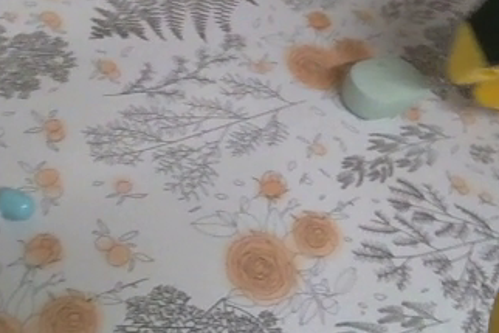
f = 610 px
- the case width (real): 4.4cm
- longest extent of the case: 6.2cm
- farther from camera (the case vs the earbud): The case
